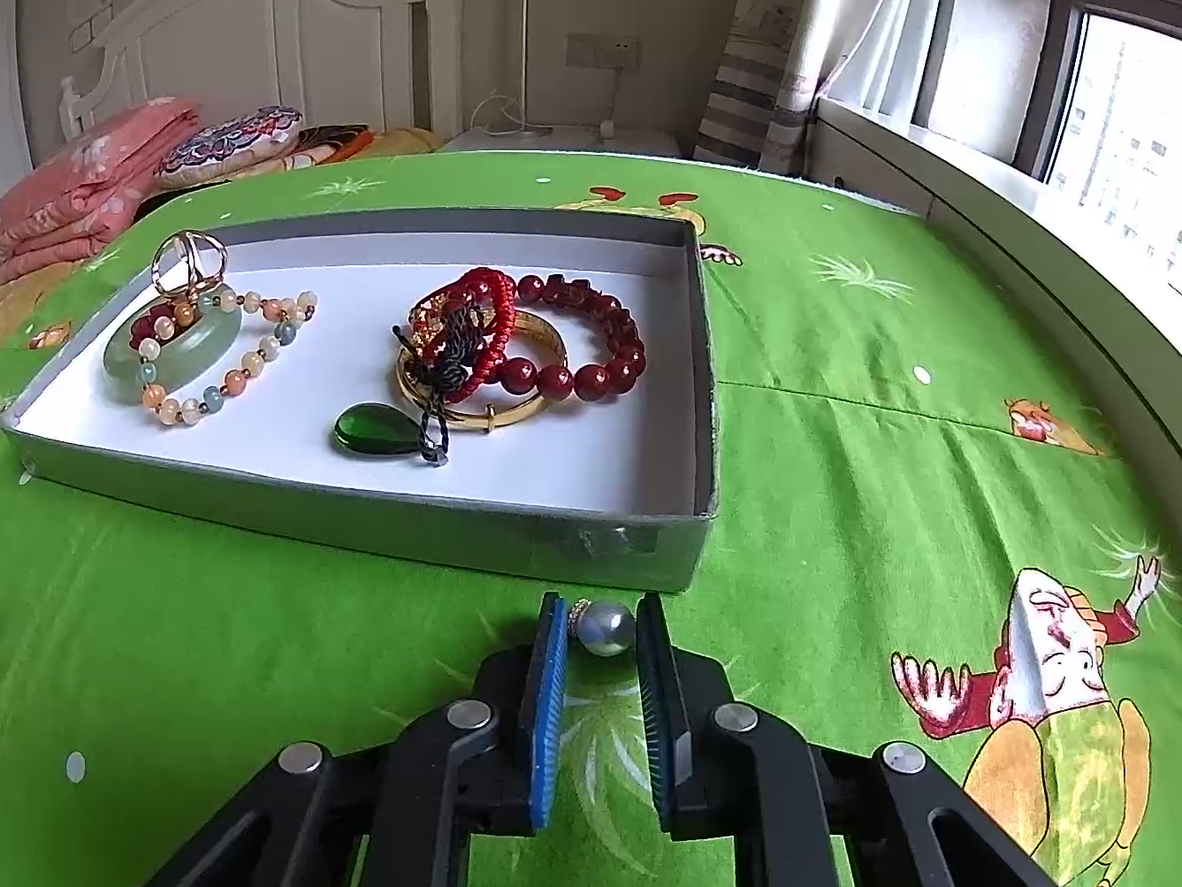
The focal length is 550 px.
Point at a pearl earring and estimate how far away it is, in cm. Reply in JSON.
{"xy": [605, 628], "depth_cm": 12.2}
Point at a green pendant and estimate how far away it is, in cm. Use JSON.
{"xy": [364, 431], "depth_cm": 16.2}
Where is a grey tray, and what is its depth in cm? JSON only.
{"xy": [331, 506], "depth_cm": 12.4}
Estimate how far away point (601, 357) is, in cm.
20.1
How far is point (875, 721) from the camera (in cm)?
11.5
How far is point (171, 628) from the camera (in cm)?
11.9
